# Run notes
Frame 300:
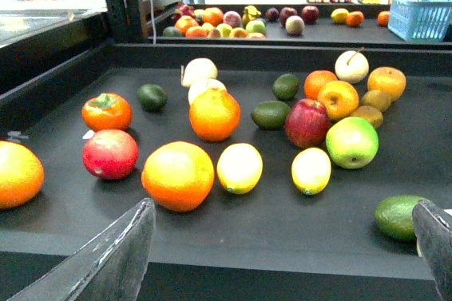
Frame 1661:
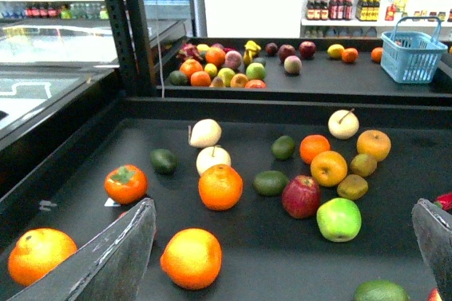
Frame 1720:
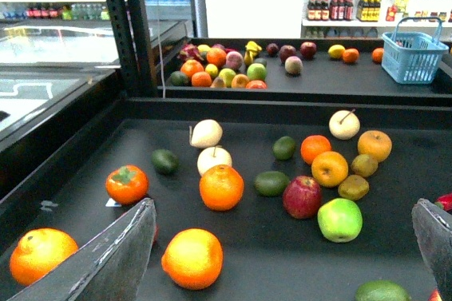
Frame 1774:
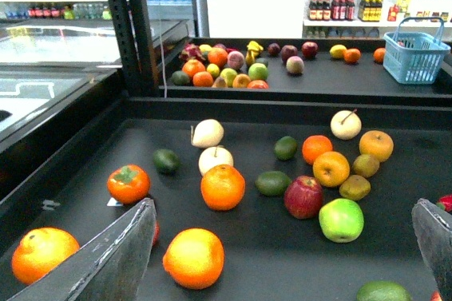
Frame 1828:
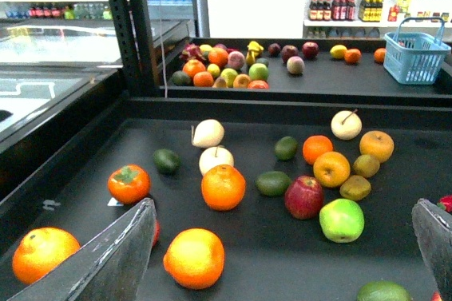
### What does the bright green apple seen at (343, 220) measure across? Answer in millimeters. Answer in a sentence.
To fit around the bright green apple seen at (343, 220), the fingers should spread 84 millimeters.

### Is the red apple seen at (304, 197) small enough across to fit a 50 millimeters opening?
No

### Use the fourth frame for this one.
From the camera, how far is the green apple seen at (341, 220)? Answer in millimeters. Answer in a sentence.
The photo places the green apple seen at (341, 220) at a depth of 586 millimeters.

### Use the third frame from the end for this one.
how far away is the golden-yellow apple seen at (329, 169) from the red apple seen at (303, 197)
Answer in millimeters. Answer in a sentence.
The distance separating the red apple seen at (303, 197) and the golden-yellow apple seen at (329, 169) is roughly 130 millimeters.

